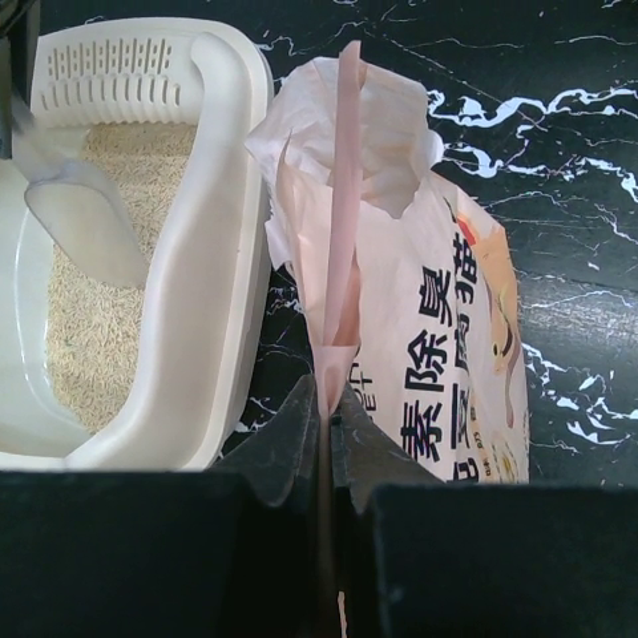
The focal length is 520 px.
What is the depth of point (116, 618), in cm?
2.9
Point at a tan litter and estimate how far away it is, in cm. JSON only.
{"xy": [95, 318], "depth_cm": 47.1}
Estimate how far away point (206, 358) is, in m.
0.35
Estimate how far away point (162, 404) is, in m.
0.32
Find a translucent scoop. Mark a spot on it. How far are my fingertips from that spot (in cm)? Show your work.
Where the fingertips would meet: pixel (324, 391), depth ≈ 14.9 cm
Translucent scoop: pixel (77, 202), depth ≈ 35.1 cm
Forward = object depth - fingertip depth = 35.1 - 14.9 = 20.2 cm
Right of the fingertips ≈ -17.1 cm
Down from the fingertips ≈ -10.2 cm
Straight-line distance = √(forward² + right² + down²) = √(20.2² + (-17.1)² + (-10.2)²) = 28.4 cm
